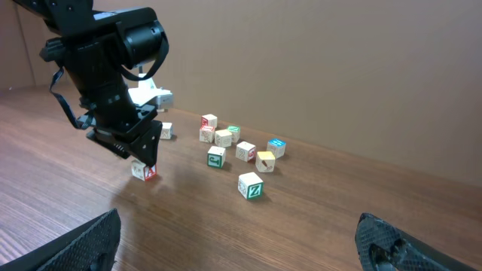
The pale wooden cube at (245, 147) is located 16.1 inches from the end effector's fingertips.
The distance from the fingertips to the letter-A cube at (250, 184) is 11.8 inches.
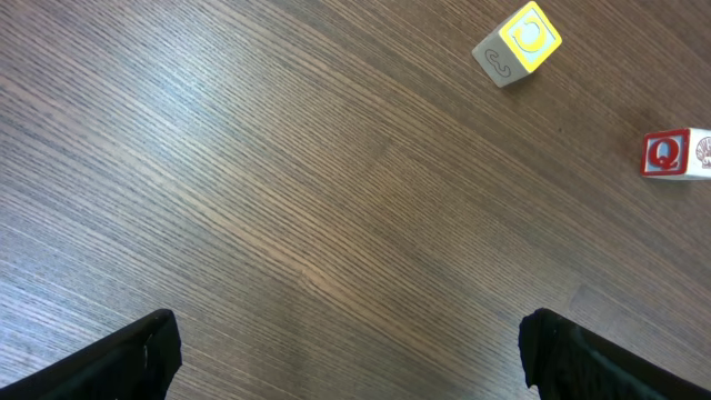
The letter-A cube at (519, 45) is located 7.2 inches from the end effector's fingertips.
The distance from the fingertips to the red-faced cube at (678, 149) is 10.0 inches.
